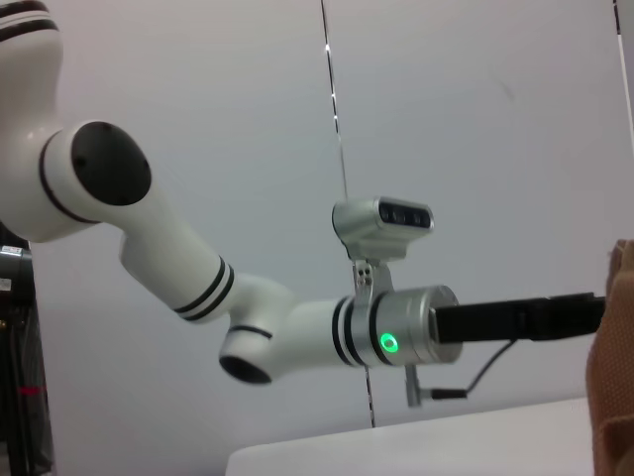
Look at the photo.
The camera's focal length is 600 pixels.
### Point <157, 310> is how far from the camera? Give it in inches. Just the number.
30.9

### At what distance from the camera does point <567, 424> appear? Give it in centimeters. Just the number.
76.1

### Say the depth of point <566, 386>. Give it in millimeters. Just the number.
849

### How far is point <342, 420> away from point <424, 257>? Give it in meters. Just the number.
0.248

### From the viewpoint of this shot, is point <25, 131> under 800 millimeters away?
yes

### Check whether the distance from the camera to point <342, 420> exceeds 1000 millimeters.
no

